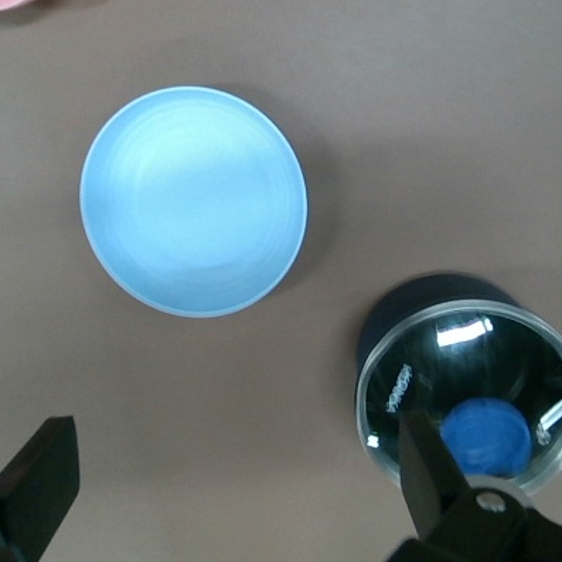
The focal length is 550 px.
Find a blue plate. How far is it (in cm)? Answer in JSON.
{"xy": [194, 187], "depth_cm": 48.5}
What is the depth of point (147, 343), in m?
0.526
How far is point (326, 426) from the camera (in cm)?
52.7
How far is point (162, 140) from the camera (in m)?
0.476
